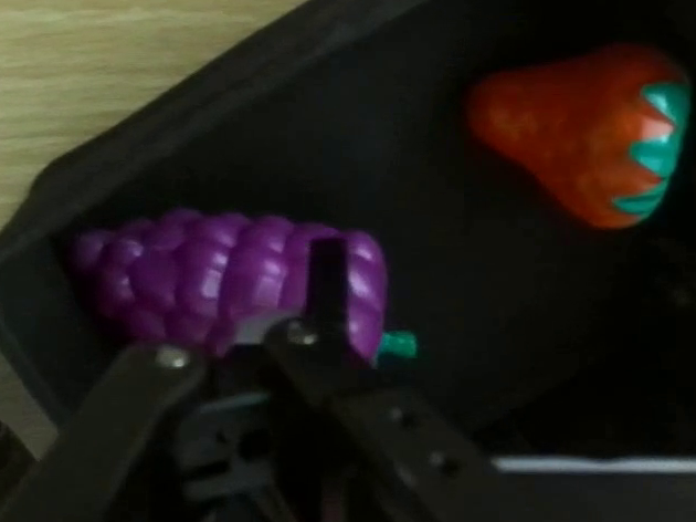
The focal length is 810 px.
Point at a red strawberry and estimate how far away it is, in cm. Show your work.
Location: (568, 128)
Opposite edges: (532, 65), (672, 178)
Size in the image = √((672 - 532)² + (178 - 65)²) = 180 px
True size ≈ 4.2 cm
Depth = focal length × true size / size in the image = 810 × 4.2 / 180 = 18.9 cm
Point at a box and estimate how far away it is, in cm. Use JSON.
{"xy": [369, 8], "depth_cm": 15.4}
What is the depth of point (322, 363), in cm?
11.5
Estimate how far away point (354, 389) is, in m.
0.10
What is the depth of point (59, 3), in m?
0.20
